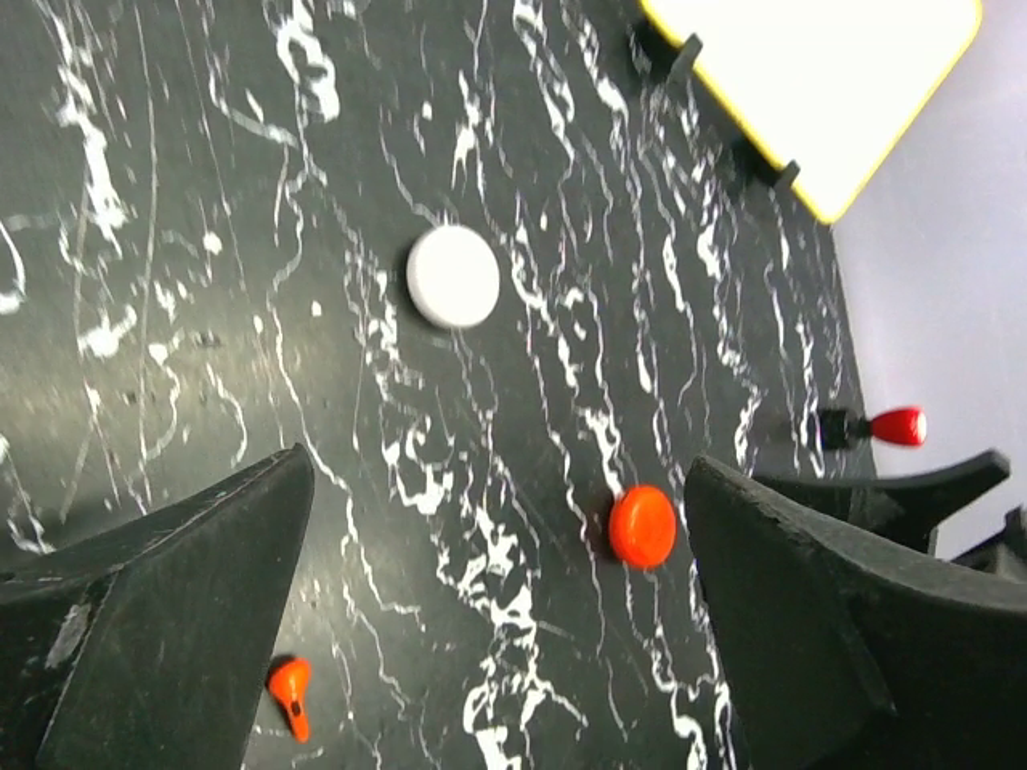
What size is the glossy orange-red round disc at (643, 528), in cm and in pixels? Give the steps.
Physical size ~ 4.8 cm
Edges: (643, 486), (643, 568)
Size in pixels = 568 - 486 = 82 px
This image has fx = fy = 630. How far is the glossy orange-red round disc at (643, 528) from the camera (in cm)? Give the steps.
Distance = focal length * physical size / size in pixels = 630 * 4.8 / 82 = 36.9 cm
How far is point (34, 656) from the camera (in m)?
0.06
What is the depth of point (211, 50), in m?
0.26
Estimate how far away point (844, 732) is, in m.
0.08
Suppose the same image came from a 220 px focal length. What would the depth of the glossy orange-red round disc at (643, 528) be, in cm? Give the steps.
Distance = focal length * physical size / size in pixels = 220 * 4.8 / 82 = 12.9 cm
